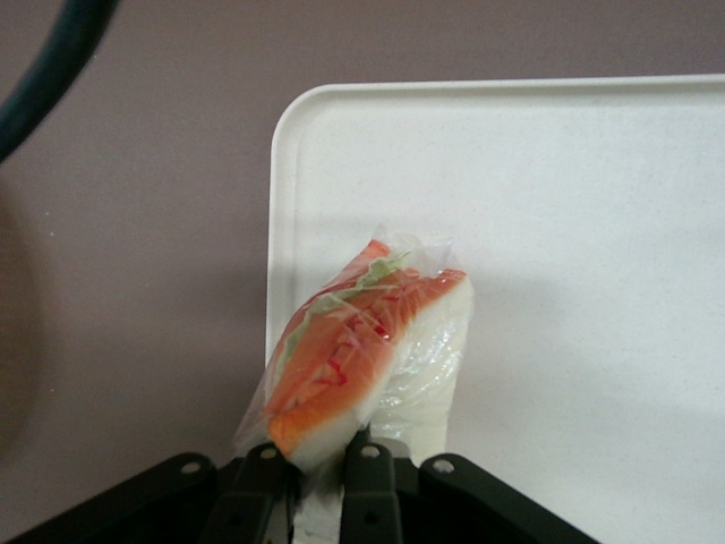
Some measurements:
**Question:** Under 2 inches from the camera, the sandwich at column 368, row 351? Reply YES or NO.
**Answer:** NO

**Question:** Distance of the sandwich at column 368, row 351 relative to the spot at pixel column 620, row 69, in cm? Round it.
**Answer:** approx 18 centimetres

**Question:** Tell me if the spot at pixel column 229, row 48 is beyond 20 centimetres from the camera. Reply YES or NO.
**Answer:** YES

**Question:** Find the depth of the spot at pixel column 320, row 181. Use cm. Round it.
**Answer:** I'd say 25 centimetres.

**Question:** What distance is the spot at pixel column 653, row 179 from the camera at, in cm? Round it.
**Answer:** It's roughly 20 centimetres from the lens.

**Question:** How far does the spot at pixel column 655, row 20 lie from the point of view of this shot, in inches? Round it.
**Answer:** About 8 inches from the camera.

